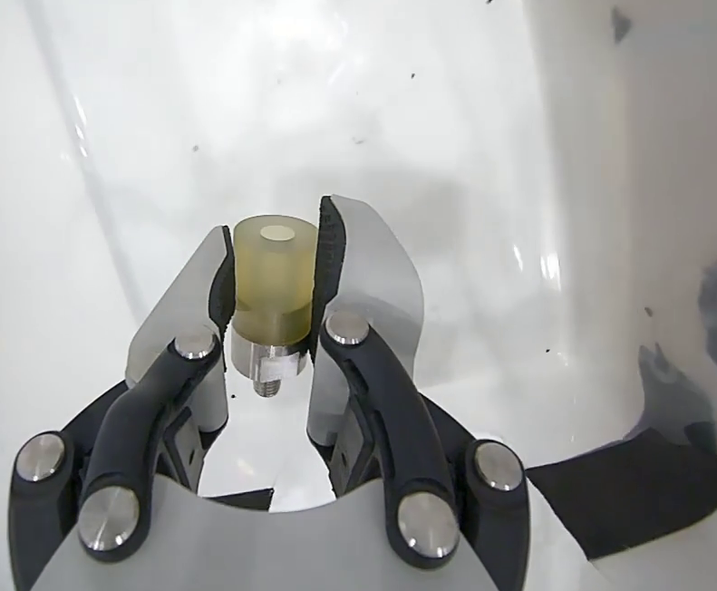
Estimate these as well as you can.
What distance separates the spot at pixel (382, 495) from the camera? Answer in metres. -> 0.070 m
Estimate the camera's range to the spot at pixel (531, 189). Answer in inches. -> 6.5 in
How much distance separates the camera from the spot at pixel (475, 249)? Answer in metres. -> 0.172 m
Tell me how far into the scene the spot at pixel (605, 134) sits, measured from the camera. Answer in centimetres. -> 15.6 cm
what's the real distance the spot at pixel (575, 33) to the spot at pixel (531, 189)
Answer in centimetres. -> 5.4 cm
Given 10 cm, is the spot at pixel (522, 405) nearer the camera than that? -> no
